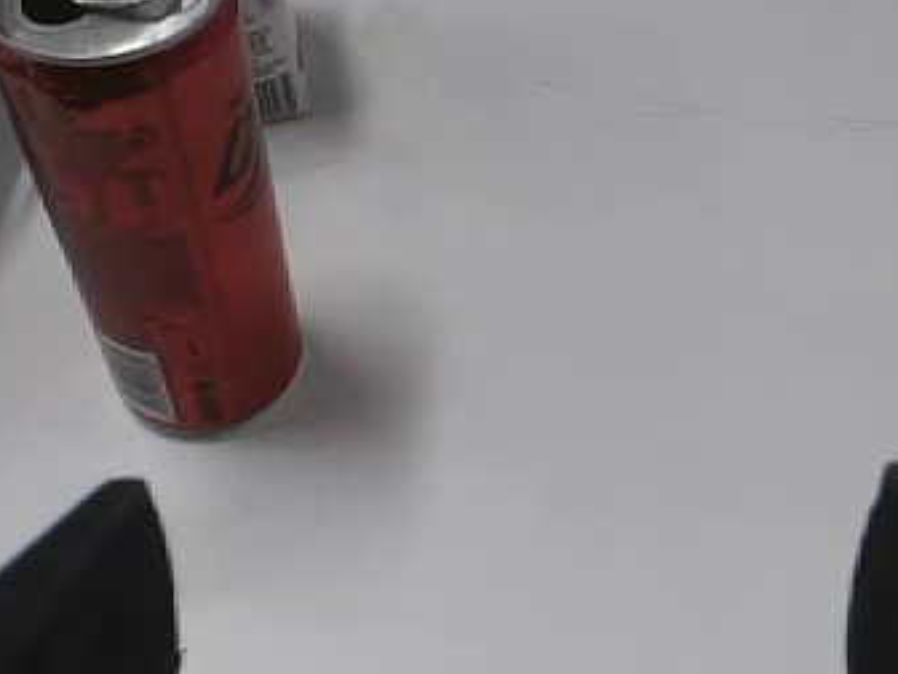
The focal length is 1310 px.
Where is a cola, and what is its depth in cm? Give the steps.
Position in the image: (148, 177)
Opposite edges: (41, 192), (264, 150)
Span in pixels = sqrt((264 - 41)^2 + (192 - 150)^2) = 227 px
Actual span ≈ 5.1 cm
Depth = focal length * actual span / span in pixels = 1310 * 5.1 / 227 = 29.4 cm
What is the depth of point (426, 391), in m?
0.384
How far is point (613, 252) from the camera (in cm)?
42.0
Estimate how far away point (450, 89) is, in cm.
46.7
